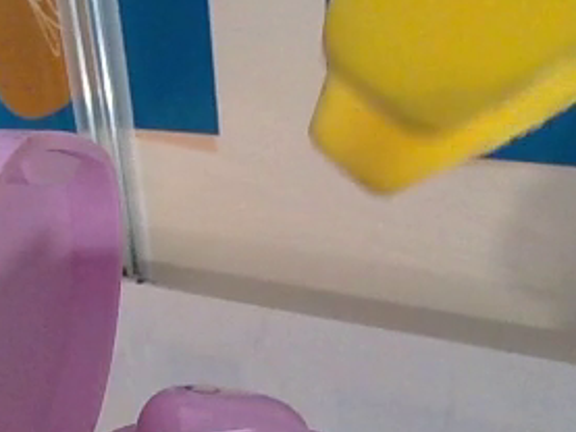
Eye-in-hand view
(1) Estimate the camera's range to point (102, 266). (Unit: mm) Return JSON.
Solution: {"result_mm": 103}
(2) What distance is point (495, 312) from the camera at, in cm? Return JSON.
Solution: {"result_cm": 70.7}
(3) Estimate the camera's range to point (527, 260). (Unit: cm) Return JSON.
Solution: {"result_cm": 67.9}
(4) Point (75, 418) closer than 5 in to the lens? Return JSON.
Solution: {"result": true}
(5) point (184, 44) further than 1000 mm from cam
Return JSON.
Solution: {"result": false}
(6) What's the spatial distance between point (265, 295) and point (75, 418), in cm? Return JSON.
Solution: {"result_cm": 70.4}
